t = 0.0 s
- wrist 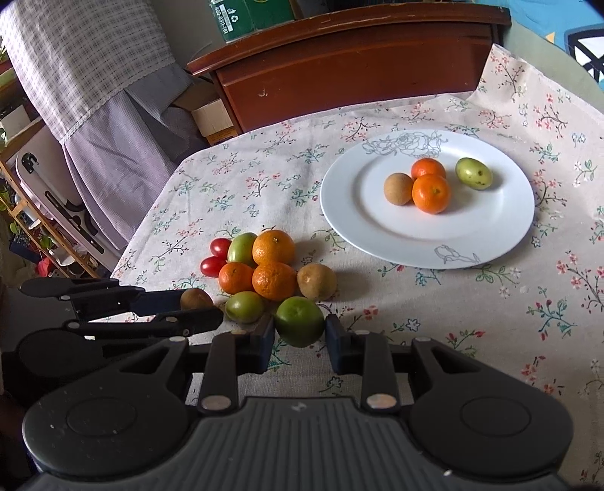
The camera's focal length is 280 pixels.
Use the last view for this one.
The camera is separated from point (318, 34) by 29.2 centimeters.
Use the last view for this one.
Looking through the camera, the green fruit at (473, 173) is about 20.4 centimeters away.
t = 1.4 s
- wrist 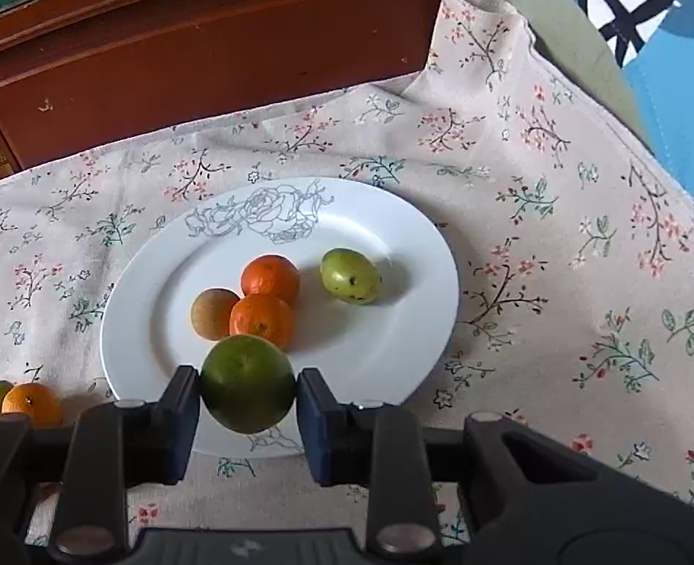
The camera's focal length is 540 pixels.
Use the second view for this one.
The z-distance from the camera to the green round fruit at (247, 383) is 13.5 centimeters.
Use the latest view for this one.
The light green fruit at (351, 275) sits 28.5 centimeters from the camera.
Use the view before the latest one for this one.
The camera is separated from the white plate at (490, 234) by 17.8 centimeters.
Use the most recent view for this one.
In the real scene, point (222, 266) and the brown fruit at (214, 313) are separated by 6.2 centimeters, point to point.
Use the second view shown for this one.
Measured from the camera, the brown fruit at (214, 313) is 28.3 centimeters away.
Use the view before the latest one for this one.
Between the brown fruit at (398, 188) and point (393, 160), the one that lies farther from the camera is point (393, 160).
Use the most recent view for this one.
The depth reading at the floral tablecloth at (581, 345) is 26.2 centimeters.
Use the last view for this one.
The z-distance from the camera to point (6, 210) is 43.3 centimeters.
